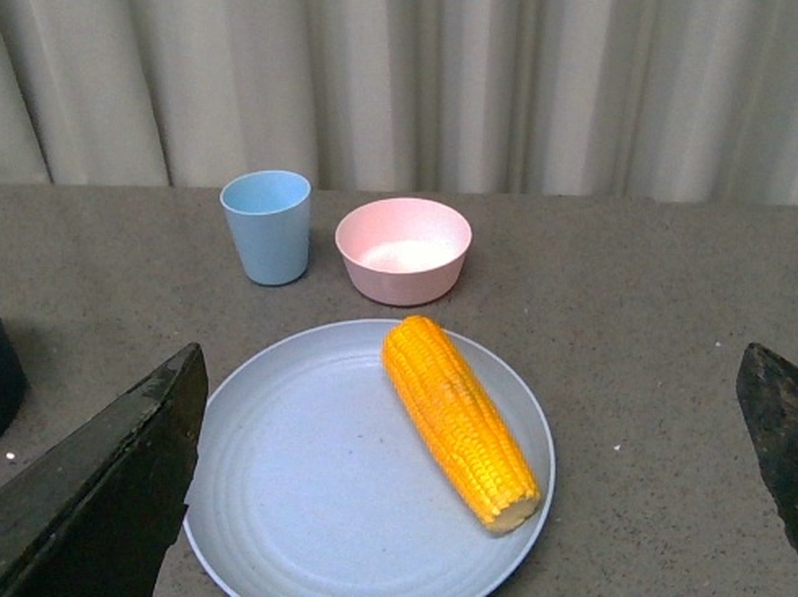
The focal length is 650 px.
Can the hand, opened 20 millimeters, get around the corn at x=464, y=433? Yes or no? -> No
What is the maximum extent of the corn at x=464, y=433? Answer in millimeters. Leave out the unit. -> 151
